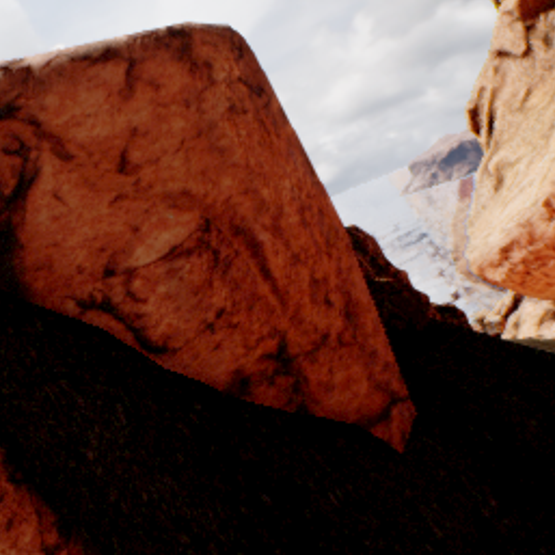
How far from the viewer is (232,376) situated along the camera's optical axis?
681cm

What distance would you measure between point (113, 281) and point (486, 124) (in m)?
33.8

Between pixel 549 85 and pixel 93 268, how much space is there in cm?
3210

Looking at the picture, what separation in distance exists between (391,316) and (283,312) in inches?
123

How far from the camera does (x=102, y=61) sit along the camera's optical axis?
287 inches

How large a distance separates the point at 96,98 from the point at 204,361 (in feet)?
9.47

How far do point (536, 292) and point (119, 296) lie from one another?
2894 cm

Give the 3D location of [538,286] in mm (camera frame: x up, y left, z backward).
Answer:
(-613, -10884, -32395)

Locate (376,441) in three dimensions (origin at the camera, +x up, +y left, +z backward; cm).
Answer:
(-175, -99, -738)

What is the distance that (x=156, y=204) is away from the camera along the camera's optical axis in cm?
680

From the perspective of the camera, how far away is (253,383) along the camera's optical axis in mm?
6892

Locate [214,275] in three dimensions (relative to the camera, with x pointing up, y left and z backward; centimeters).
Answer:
(0, 65, -678)

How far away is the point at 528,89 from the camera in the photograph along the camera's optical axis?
117ft

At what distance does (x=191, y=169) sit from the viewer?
695cm

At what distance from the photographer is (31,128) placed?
22.2 feet

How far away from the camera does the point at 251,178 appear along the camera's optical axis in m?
7.12

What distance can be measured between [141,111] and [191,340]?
2.39 metres

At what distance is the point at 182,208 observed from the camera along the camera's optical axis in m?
6.83
